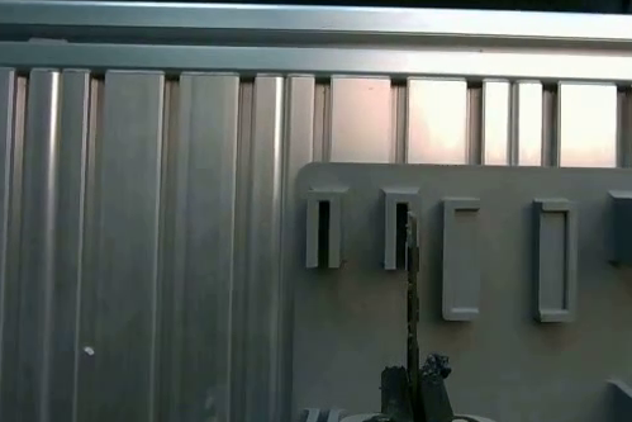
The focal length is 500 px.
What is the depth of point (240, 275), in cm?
25.7
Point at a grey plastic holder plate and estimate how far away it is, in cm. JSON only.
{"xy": [630, 327], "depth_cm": 25.2}
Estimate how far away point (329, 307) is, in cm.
25.2
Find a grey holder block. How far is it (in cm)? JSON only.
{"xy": [554, 213], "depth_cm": 24.4}
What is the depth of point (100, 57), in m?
0.261
